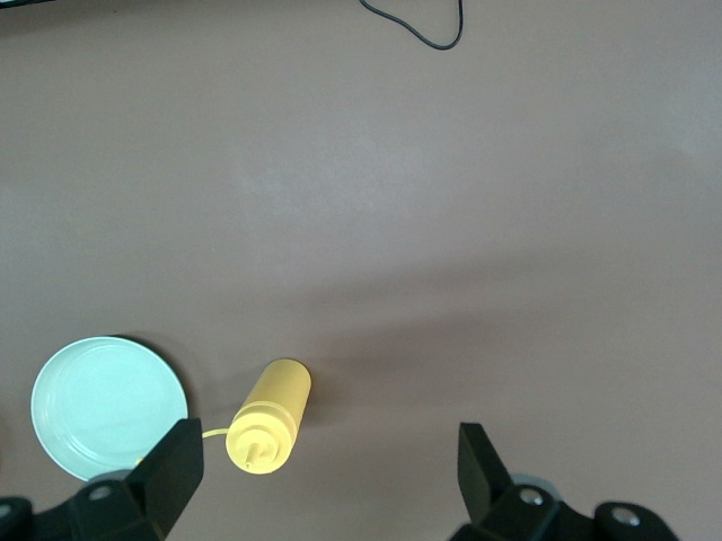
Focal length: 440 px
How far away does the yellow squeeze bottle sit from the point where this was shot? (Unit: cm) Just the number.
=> 40.5
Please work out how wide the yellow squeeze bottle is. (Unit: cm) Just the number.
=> 5.8
